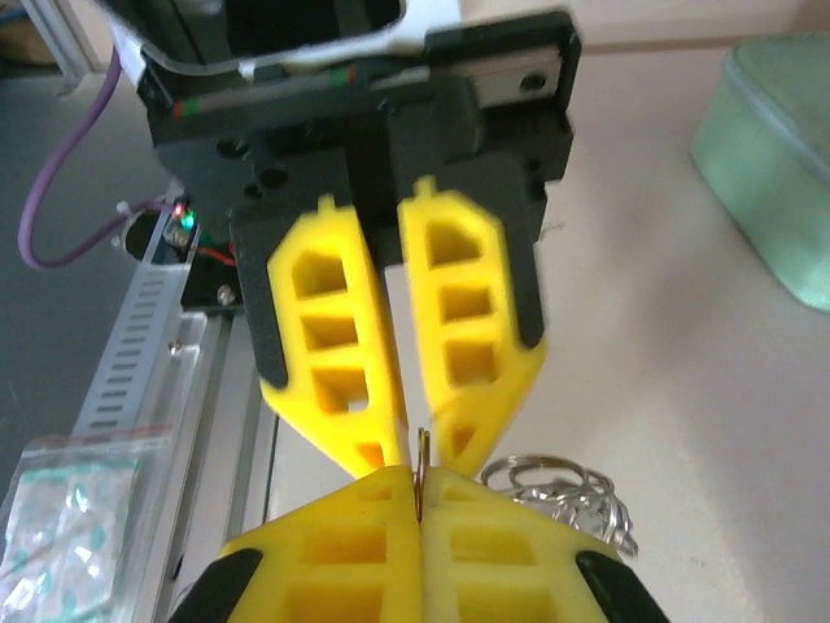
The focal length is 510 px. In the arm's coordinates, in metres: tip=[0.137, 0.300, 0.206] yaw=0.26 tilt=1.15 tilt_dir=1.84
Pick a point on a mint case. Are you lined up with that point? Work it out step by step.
Mint case: pixel (772, 169)
Where the gripper would land if it went straight down: below the image
Gap right in the image ≈ 0.248 m
Gap up in the image ≈ 0.276 m
Image right, in the arm's axes = (cos(yaw), sin(yaw)) = (cos(0.26), sin(0.26)) = (0.966, 0.257)
Image up, in the arm's axes = (-sin(yaw), cos(yaw)) = (-0.257, 0.966)
Move = gap right · image right + gap up · image up = 0.248 · (0.966, 0.257) + 0.276 · (-0.257, 0.966) = (0.169, 0.330) m
New position = tip + move = (0.137, 0.300) + (0.169, 0.330) = (0.306, 0.630) m
Length of the move = √(0.169² + 0.330²) = 0.371 m
Lined up (within 0.02 m)? 0.371 ≥ 0.02, so no
